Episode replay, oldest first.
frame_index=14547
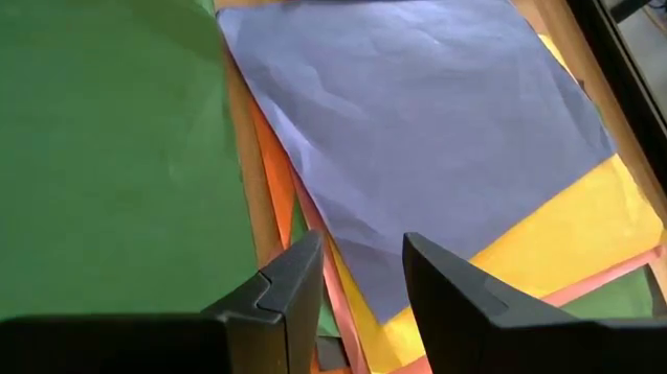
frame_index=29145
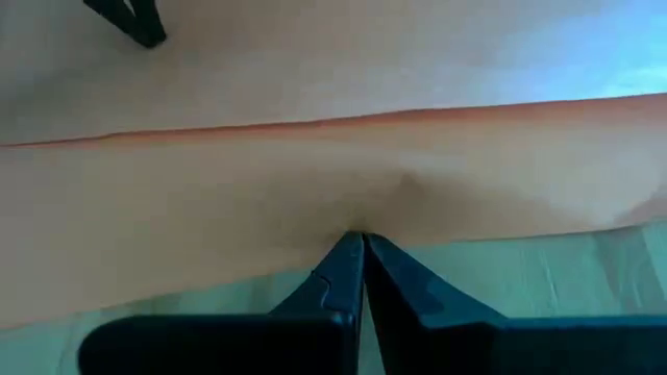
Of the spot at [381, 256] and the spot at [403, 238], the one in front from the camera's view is the spot at [381, 256].
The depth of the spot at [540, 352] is 3.5 centimetres.
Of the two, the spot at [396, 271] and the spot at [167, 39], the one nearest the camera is the spot at [396, 271].
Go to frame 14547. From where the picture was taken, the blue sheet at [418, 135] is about 25.9 centimetres away.
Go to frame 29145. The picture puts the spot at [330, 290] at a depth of 6.6 centimetres.
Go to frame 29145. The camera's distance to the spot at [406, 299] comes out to 6.5 centimetres.
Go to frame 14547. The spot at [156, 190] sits 19.2 centimetres from the camera.
